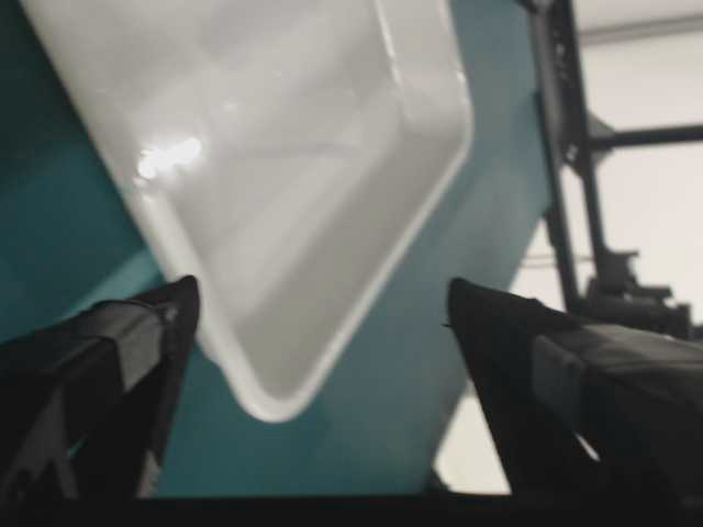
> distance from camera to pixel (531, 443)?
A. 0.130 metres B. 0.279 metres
A
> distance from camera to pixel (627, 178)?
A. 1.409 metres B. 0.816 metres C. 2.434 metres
A
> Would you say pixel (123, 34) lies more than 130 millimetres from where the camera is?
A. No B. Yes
B
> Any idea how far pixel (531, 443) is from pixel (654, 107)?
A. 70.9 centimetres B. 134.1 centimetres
B
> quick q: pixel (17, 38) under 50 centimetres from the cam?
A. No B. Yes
B
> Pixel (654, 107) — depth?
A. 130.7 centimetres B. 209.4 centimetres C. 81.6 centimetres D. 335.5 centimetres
A
